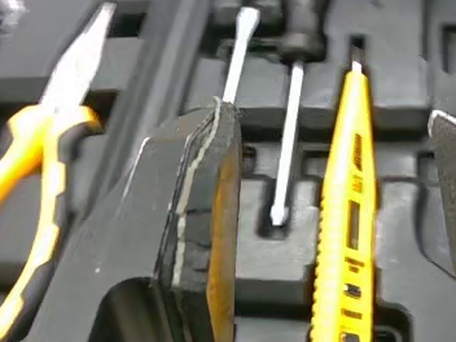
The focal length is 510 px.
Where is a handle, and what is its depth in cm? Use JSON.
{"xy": [74, 125], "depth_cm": 20.6}
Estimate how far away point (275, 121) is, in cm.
20.6
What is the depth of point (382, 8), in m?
0.226
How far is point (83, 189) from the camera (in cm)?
18.9
